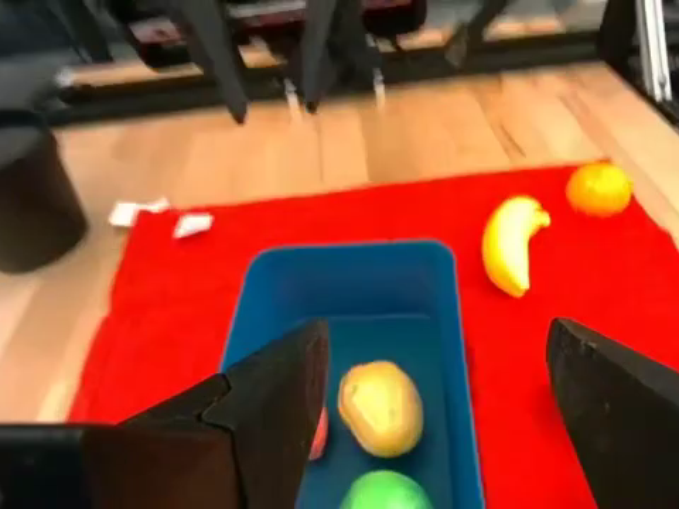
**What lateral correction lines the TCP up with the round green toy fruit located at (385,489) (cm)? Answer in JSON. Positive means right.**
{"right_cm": -1.7}

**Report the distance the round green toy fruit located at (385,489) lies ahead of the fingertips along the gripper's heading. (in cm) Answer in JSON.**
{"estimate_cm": 6.2}

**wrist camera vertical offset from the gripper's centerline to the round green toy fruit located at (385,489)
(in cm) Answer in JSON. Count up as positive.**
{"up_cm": -11.4}

